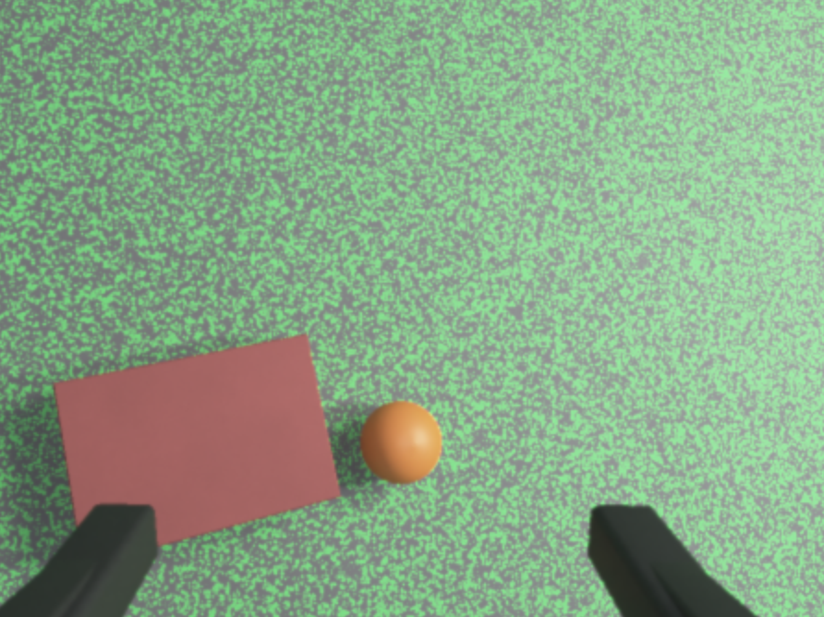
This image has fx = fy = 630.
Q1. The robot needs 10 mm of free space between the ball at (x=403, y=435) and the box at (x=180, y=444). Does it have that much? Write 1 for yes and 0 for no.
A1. 1

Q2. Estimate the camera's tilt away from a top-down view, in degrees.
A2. 21

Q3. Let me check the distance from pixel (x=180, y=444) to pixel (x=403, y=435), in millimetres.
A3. 99

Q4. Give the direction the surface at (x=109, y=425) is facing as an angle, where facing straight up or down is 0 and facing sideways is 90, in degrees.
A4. 0

